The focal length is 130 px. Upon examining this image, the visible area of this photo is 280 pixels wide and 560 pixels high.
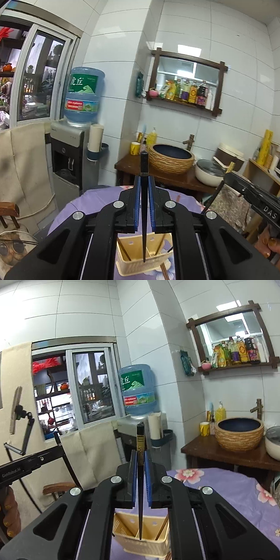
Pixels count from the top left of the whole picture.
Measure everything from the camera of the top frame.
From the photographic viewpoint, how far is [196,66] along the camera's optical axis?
1.09m

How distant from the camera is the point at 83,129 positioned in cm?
79.7

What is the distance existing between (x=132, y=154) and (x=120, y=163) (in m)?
0.24

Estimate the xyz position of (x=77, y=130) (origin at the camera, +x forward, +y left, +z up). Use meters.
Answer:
(0.766, 0.392, 0.063)

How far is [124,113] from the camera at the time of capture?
37.74 inches

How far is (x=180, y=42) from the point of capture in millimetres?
1072

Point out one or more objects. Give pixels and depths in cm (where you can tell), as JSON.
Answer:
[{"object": "cream utensil basket", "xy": [136, 260]}, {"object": "dispenser", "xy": [67, 155], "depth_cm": 82.8}, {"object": "dark chopstick", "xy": [144, 215]}, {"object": "purple floral cloth", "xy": [93, 193], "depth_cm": 57.6}, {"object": "wall shelf", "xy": [185, 106], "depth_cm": 113.9}, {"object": "blue water bottle", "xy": [82, 97]}]

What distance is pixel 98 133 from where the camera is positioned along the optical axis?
80.7 cm

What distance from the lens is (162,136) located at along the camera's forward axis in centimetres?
131.3

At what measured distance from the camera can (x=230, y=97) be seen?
105.3 centimetres

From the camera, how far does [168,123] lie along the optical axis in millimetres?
1277

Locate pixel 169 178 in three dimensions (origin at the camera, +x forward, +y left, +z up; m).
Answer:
(0.901, -0.214, -0.274)

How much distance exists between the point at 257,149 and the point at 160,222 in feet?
5.17

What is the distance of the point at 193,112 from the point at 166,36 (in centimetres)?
91.6

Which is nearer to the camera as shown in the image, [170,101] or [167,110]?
[170,101]

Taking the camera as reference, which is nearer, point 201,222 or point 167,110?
point 201,222

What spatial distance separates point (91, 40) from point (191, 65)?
99.3 cm

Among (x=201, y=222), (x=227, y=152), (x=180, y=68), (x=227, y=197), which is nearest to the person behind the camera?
(x=201, y=222)
